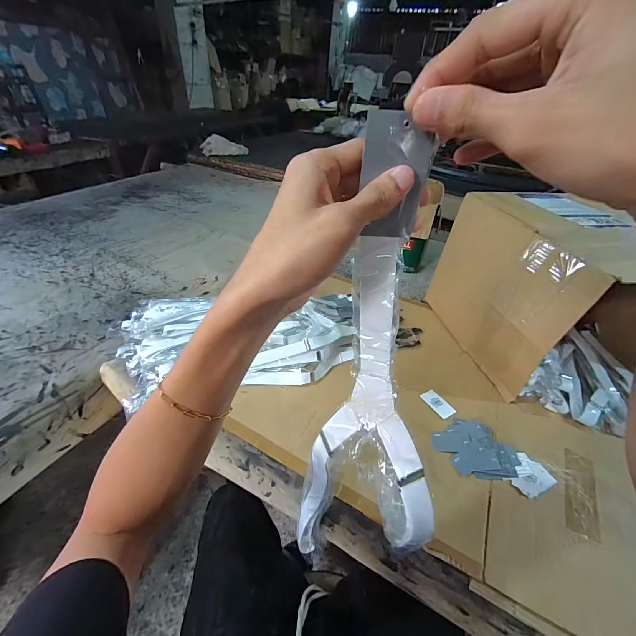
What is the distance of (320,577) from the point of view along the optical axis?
57.0 centimetres

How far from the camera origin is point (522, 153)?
0.425 feet

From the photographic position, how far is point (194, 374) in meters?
0.203

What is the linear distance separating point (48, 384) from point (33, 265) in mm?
605

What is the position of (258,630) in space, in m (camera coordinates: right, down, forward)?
(-0.089, 0.464, 0.448)

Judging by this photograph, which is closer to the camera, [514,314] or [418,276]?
[514,314]

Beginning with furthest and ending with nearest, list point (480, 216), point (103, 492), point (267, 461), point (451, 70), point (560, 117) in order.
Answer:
point (480, 216) → point (267, 461) → point (103, 492) → point (451, 70) → point (560, 117)

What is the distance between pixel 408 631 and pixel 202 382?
1.771 feet

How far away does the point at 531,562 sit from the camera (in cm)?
46.8

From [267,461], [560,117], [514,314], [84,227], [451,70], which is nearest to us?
[560,117]

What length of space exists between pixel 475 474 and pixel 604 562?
200mm

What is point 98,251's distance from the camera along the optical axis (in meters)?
1.097

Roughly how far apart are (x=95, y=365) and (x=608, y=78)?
84.5 cm

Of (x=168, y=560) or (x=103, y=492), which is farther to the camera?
(x=168, y=560)

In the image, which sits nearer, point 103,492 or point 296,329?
point 103,492

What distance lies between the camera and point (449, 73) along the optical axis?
0.480 ft

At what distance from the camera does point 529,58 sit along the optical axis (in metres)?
0.147

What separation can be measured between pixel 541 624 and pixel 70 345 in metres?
1.018

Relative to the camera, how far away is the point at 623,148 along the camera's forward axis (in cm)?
11.1

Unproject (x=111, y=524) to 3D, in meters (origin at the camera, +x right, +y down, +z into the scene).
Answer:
(-0.149, 0.150, 0.218)

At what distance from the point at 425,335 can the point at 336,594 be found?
1.982ft

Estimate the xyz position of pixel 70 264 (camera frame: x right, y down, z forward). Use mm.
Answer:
(-831, -180, 1020)

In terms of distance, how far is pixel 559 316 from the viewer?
56.8cm
